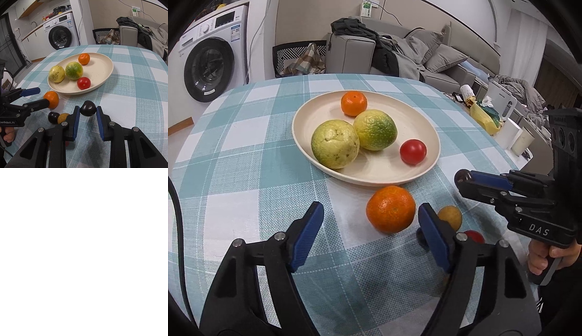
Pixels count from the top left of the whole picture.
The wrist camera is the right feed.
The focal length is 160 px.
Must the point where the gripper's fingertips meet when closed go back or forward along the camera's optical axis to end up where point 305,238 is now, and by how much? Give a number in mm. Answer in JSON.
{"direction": "back", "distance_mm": 56}

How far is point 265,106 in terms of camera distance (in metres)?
0.236

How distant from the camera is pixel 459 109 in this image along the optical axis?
402mm

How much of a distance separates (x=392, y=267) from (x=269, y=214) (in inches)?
4.76

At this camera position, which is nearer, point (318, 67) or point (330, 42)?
point (330, 42)

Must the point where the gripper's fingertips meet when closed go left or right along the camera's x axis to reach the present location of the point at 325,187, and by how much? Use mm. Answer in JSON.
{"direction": "left", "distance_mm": 46}

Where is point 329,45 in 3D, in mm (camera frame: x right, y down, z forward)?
(-331, -944, 1011)

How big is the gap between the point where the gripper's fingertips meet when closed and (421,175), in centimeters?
5.8

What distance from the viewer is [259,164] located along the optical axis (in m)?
0.155

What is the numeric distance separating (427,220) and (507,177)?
13.3 centimetres

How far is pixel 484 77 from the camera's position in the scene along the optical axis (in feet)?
4.841

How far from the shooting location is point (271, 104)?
243 millimetres

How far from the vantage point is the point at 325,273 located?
100 mm

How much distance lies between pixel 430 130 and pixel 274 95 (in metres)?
0.308

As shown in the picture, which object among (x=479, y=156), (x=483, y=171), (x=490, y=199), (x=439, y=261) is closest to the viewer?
(x=439, y=261)

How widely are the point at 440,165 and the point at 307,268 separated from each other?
20.4 cm

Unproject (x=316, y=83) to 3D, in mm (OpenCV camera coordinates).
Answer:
(-128, -185, 328)

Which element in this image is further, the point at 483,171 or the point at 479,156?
the point at 479,156

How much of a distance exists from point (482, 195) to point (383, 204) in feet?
0.321

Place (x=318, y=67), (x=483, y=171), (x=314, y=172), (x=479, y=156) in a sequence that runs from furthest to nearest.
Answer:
1. (x=318, y=67)
2. (x=479, y=156)
3. (x=483, y=171)
4. (x=314, y=172)

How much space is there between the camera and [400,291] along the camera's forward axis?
0.322ft

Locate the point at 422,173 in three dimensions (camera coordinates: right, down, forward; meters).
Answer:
(0.052, 0.012, 0.152)

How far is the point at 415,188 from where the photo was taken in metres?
0.176

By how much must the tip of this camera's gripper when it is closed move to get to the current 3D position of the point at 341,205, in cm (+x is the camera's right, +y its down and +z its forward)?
(-2.7, 0.6, 1.5)

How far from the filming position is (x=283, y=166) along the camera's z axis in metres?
0.161

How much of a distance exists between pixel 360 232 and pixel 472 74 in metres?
1.755

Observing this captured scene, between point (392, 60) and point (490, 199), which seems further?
point (392, 60)
